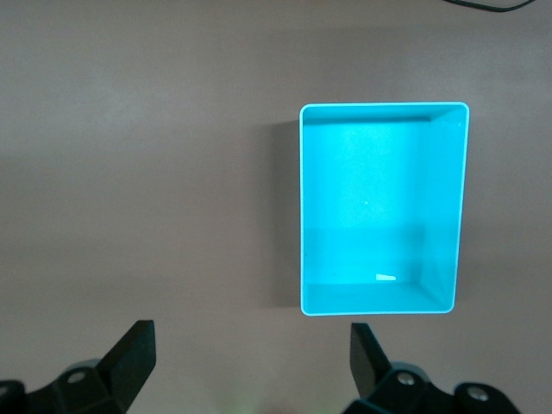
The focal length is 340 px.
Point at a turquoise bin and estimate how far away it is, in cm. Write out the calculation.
Position in the image: (384, 164)
Endpoints: (301, 209), (461, 208)
Size in pixels = √((461 − 301)² + (209 − 208)²) = 160 px
Actual size ≈ 25.1 cm
Depth = focal length × actual size / size in pixels = 340 × 25.1 / 160 = 53.3 cm
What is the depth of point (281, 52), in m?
0.549
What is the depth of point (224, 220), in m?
0.592
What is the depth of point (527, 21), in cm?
53.6
